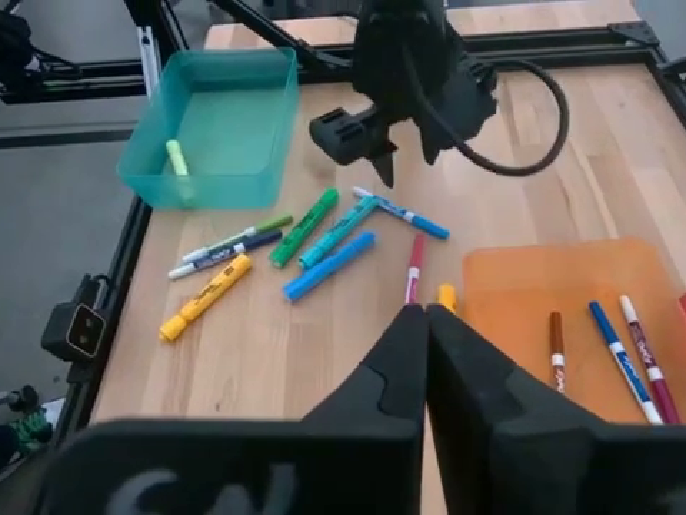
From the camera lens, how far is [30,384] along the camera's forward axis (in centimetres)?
144.0

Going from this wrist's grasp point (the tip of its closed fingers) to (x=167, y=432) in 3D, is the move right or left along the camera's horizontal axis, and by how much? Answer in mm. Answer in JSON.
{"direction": "left", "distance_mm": 33}

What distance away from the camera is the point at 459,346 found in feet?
0.263

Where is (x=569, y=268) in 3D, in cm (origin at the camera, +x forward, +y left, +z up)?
(47.2, -23.9, -1.1)

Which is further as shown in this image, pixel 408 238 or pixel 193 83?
pixel 193 83

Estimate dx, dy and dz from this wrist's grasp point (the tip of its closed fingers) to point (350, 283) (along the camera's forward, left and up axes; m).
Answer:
(0.409, 0.010, -0.011)

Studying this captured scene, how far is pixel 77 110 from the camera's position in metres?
2.228

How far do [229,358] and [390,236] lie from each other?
222mm

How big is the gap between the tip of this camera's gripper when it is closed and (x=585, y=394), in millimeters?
387

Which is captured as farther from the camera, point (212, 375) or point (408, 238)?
point (408, 238)

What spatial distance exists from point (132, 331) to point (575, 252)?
0.477 m

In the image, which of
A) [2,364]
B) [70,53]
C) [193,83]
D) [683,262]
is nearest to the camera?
[683,262]

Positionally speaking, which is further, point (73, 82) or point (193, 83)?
point (73, 82)

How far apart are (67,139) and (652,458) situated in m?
2.460

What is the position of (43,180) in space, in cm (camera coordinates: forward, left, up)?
(197.2, 119.6, 30.7)

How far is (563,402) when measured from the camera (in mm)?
61

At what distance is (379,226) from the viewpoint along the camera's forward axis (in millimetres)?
557

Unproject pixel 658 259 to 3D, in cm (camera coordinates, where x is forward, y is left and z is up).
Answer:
(42.3, -30.5, -0.2)

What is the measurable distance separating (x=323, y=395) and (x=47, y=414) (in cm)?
118.0

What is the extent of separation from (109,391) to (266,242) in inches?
8.72

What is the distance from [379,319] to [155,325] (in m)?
0.242

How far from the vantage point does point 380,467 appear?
0.112 ft

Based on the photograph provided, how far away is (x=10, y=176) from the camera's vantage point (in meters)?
2.008

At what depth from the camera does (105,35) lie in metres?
2.549

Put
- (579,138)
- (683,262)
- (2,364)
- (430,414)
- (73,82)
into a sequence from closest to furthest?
1. (430,414)
2. (683,262)
3. (579,138)
4. (73,82)
5. (2,364)

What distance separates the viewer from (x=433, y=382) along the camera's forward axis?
8.7cm

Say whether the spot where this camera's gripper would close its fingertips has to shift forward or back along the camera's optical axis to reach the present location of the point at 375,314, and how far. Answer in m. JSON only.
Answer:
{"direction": "forward", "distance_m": 0.384}
